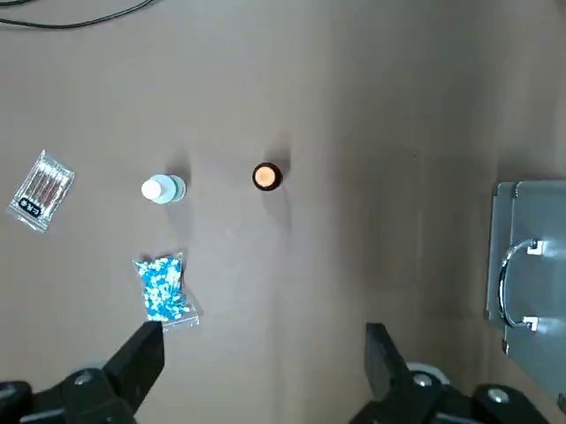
**is the box near 531,265 on the gripper's right side
Yes or no?**
Yes

**What's the forward offset of the box near 531,265 from the fingertips along the tool axis in inches?**
About 11.0 in along the axis.

